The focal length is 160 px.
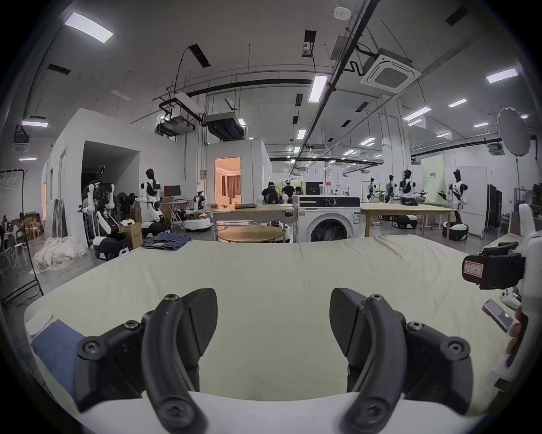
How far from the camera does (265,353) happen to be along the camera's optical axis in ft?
0.79

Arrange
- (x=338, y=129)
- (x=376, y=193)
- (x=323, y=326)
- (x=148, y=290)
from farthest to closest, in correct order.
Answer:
(x=338, y=129), (x=376, y=193), (x=148, y=290), (x=323, y=326)

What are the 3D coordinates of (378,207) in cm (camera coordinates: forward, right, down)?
(140.4, 109.7, -10.5)

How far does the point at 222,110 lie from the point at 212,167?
3088mm

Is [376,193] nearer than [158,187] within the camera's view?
No

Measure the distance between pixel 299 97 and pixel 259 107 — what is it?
6.386 feet

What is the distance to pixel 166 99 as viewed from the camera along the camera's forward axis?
137.82 inches

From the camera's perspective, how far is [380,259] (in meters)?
0.62

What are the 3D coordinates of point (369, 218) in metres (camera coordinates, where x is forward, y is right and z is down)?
(1.373, 0.955, 0.012)

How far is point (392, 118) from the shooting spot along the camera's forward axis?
182.35 inches

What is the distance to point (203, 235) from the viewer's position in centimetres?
338.5

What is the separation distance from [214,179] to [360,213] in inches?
237.69

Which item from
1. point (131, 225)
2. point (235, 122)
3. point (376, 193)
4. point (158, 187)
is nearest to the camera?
point (131, 225)

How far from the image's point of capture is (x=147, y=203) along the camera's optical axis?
290.3 cm

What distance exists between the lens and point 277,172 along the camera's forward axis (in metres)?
8.13

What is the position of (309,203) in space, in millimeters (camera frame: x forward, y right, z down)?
(1339, 325, -124)

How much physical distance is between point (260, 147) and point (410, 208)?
5.77 meters

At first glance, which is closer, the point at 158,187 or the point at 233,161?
the point at 158,187

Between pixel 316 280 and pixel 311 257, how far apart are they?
0.21 metres

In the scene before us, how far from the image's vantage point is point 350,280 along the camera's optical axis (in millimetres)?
485

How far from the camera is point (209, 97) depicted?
5.09 metres

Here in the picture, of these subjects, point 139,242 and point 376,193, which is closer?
point 139,242

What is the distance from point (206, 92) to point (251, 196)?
13.335 ft
